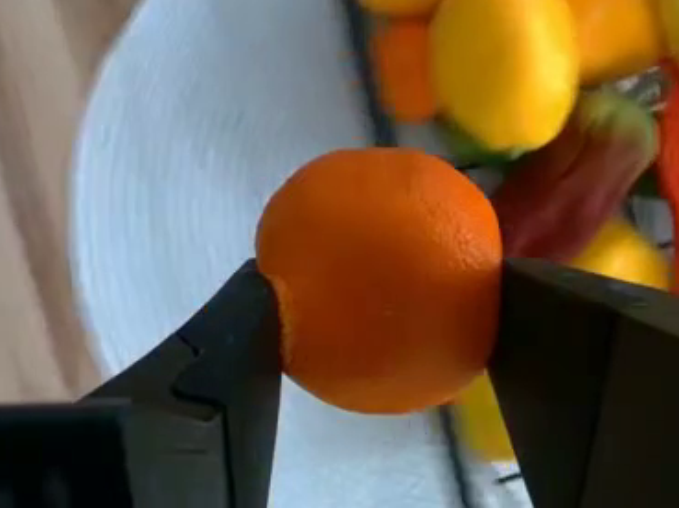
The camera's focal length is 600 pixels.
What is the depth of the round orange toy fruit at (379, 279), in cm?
10.0
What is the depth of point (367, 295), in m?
0.094
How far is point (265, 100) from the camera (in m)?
0.275
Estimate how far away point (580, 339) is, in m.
0.072
